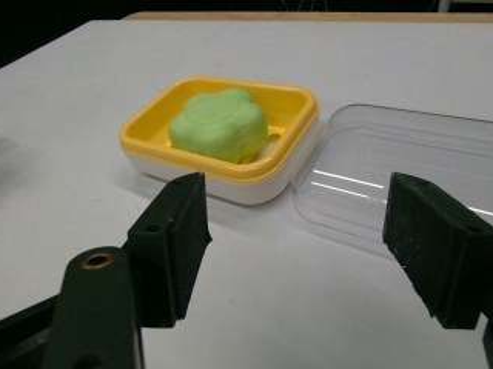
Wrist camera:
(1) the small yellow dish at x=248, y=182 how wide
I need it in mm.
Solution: Just about 137 mm.
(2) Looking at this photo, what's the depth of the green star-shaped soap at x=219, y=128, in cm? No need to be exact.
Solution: 21 cm from the camera.
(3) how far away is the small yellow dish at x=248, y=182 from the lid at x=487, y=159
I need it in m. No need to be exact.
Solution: About 0.15 m apart.
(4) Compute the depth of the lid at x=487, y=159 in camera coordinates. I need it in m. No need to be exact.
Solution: About 0.21 m.
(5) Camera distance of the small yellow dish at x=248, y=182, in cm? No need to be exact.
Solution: Depth: 19 cm.
